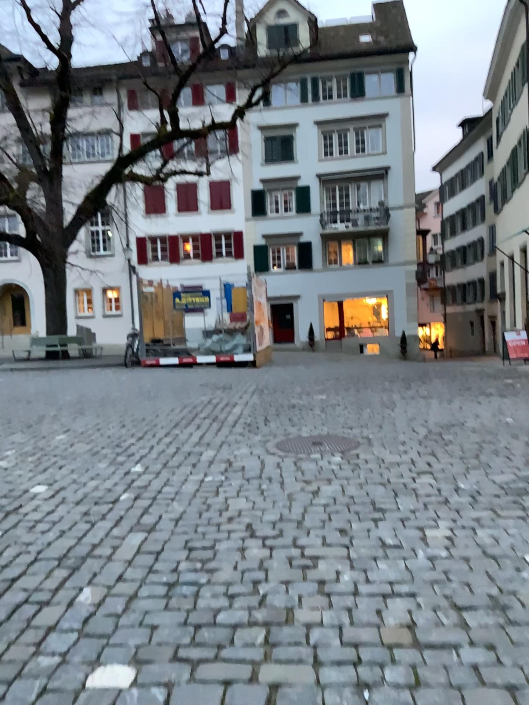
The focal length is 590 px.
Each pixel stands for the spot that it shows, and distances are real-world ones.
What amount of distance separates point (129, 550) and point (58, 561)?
1.21ft

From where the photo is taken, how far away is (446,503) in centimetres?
374

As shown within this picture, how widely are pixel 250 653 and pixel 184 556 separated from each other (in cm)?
99

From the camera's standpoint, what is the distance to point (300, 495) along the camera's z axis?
404 cm

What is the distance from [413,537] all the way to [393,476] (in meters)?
1.12

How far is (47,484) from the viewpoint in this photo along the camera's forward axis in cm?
443

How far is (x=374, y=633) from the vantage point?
2332 millimetres

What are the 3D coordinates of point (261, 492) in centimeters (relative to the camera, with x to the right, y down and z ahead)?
(-1, 104, 414)

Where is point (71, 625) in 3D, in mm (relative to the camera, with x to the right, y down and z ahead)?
(-806, 1180, 2479)

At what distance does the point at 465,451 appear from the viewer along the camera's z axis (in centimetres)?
490

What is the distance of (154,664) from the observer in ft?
7.07

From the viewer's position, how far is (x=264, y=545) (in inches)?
127

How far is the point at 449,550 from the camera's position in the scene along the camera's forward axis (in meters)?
3.07

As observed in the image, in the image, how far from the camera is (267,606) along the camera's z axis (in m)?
2.58

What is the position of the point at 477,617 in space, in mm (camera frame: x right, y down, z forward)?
(882, 1125, 2436)
